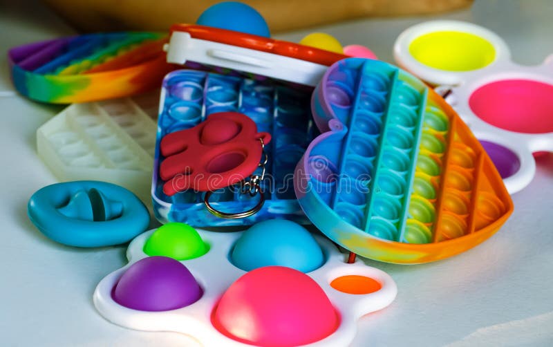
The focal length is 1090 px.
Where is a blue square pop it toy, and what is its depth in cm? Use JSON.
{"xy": [267, 117], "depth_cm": 59.3}
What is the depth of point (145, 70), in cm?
63.4
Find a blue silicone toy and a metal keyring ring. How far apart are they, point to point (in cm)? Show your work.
Blue silicone toy: at (88, 213), depth ≈ 52.6 cm
Metal keyring ring: at (236, 214), depth ≈ 52.6 cm
Offset in the image plane ≈ 7.1 cm
Depth offset = 52.6 - 52.6 = 0.0 cm
Straight-line distance = √(offset in the image plane² + depth offset²) = √(7.1² + 0.0²) = 7.1 cm
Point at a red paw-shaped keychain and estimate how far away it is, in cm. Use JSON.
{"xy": [213, 157], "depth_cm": 54.3}
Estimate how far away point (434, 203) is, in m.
0.535
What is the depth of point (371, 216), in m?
0.512
